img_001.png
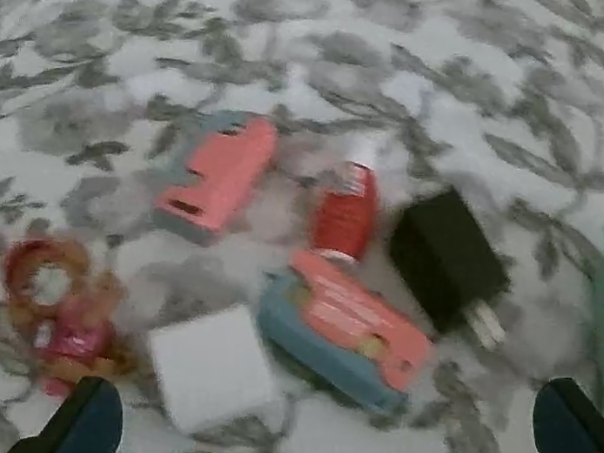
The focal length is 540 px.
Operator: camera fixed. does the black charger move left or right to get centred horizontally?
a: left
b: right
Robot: a
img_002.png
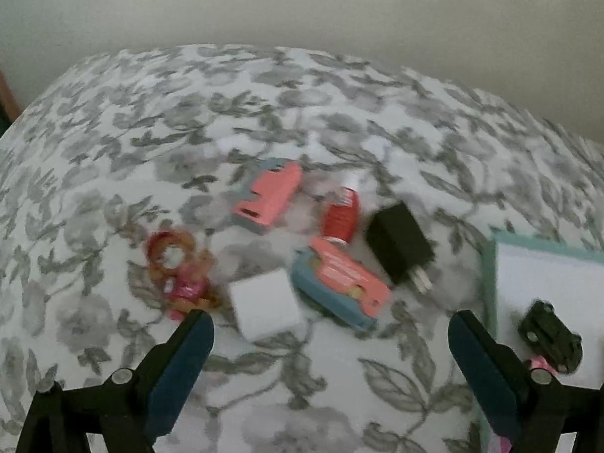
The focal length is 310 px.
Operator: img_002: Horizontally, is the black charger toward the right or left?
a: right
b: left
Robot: a
